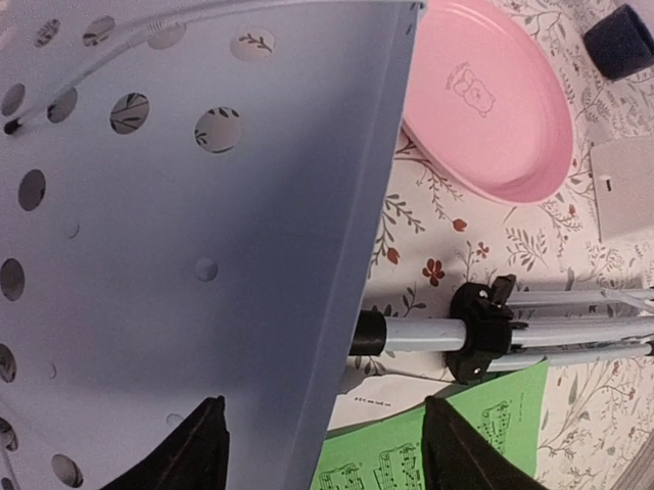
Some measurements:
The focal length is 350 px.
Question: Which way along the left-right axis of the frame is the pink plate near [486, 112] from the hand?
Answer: Right

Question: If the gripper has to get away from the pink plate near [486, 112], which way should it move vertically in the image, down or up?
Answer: Down

